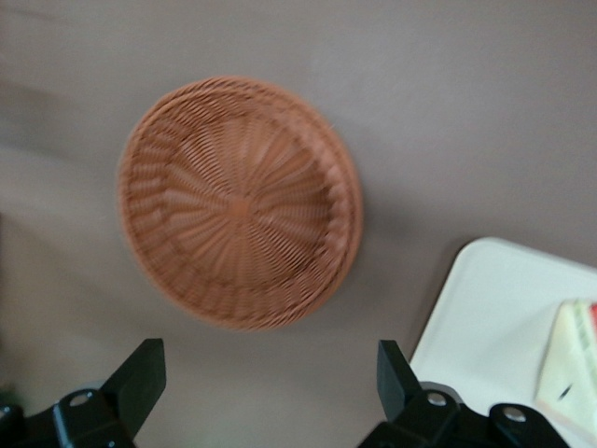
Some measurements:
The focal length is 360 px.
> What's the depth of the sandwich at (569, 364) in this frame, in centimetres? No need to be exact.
40 centimetres.
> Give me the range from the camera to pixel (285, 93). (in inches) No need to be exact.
14 inches.
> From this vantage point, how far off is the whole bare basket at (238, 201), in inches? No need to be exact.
18 inches.
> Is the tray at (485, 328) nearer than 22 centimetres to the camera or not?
No.
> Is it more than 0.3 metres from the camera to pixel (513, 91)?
Yes.
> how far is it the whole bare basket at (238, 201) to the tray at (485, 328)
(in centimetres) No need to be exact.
34 centimetres.
